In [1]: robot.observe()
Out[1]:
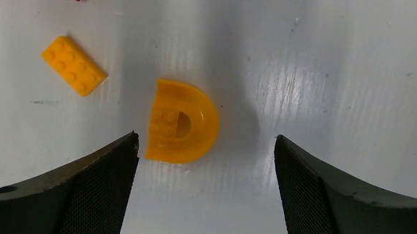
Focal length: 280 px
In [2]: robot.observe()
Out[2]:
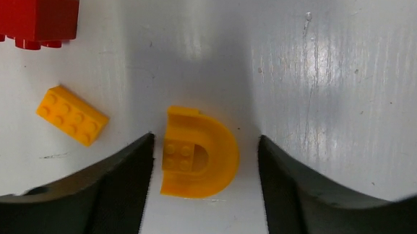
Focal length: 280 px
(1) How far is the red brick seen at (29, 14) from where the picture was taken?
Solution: Roughly 10.9 centimeters.
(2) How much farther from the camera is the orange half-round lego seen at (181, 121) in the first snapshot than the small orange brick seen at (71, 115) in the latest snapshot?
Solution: 2.6 centimeters.
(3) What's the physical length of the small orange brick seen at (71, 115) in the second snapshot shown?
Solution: Roughly 3.3 centimeters.
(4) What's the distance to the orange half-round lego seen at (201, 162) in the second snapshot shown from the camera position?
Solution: Roughly 15.1 centimeters.
